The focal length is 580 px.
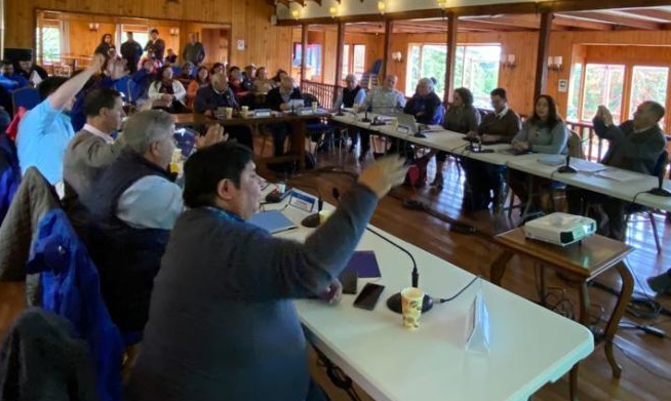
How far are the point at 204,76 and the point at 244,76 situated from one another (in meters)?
0.84

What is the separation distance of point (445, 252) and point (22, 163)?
2.73 m

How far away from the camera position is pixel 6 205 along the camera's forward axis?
10.7ft

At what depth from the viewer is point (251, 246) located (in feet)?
3.95

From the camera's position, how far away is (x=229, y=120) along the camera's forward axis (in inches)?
234

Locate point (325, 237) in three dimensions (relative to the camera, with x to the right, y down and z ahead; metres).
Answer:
(-0.02, 0.07, 1.19)

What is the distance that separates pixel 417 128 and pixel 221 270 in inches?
186

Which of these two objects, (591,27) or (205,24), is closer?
(591,27)

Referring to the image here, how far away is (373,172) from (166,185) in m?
1.07

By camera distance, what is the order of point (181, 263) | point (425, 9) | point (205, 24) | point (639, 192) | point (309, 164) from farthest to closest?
point (205, 24) → point (425, 9) → point (309, 164) → point (639, 192) → point (181, 263)

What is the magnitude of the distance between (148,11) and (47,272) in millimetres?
11373

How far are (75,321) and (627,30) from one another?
1119 centimetres

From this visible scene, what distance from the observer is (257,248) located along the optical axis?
1200mm

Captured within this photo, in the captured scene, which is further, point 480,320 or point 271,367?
point 480,320

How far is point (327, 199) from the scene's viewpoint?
17.2 feet

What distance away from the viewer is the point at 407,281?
1.91m

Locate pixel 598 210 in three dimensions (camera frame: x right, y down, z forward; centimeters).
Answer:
(200, 8, 428)

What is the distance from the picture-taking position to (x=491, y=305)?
5.71 ft

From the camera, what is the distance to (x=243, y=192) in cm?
140

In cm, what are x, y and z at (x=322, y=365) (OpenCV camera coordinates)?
(-5, 75, 267)

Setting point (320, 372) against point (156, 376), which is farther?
point (320, 372)

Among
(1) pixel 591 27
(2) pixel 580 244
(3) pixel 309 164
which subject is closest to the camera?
(2) pixel 580 244

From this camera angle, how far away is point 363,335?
5.08 feet
